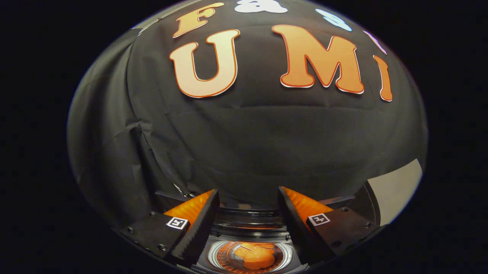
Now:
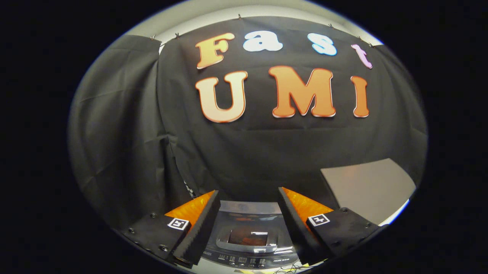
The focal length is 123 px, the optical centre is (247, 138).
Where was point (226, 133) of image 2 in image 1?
[211, 112]
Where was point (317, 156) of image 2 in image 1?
[338, 145]
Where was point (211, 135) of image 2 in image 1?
[192, 117]
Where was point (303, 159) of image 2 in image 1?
[321, 149]
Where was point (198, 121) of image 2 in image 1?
[175, 101]
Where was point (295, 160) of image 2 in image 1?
[311, 151]
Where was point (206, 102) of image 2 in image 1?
[182, 74]
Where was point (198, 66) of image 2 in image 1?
[174, 35]
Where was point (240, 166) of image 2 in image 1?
[234, 158]
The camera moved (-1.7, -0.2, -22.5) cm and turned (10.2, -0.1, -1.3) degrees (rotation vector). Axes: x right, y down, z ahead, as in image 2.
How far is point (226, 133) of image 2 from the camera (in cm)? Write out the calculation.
In image 1: (211, 112)
Lens distortion: too large to triangulate
Estimated depth ~ 69.9 cm
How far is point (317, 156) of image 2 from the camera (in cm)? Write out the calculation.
In image 1: (338, 145)
Lens distortion: too large to triangulate
Estimated depth ~ 62.6 cm
